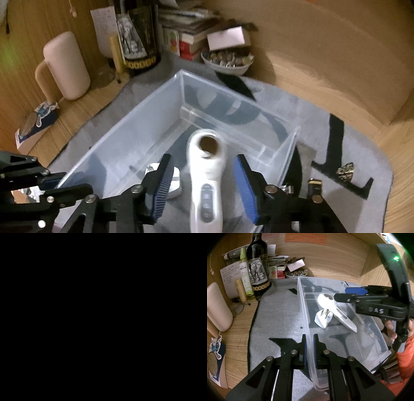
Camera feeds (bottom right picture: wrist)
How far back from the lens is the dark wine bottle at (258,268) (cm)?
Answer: About 15.8 cm
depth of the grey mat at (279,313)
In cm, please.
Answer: About 21.1 cm
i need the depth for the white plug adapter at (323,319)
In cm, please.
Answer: About 18.0 cm
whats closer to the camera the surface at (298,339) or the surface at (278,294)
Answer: The surface at (298,339)
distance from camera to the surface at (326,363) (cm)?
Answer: About 6.4 cm
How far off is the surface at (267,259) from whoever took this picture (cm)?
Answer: About 16.8 cm
